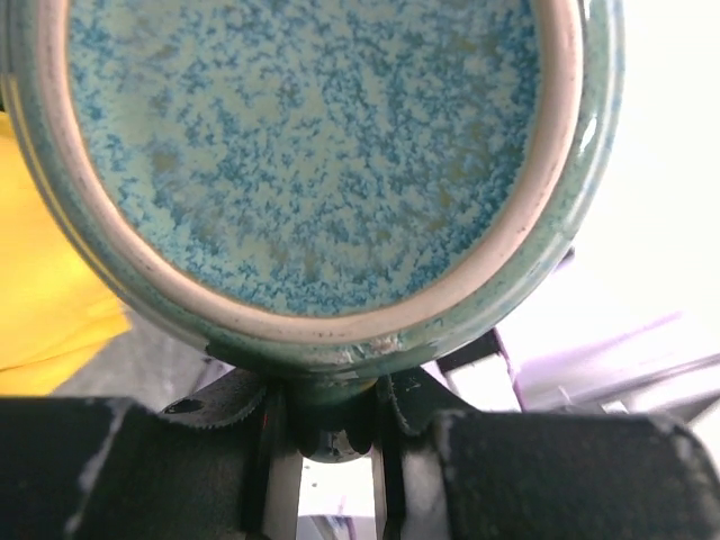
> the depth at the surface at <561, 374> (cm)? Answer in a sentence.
Along the camera's viewing axis, the surface at <561, 374> is 85.3 cm out.
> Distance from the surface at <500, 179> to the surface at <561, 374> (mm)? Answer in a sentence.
Measured in 3D, the distance from the surface at <561, 374> to the surface at <500, 179> is 890 mm.
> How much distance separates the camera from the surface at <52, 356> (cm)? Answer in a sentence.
The surface at <52, 356> appears at a camera distance of 42.2 cm.
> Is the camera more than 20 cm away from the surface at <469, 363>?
Yep
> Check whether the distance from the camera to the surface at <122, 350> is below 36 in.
Yep
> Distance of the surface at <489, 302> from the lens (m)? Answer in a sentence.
The depth of the surface at <489, 302> is 0.076 m.
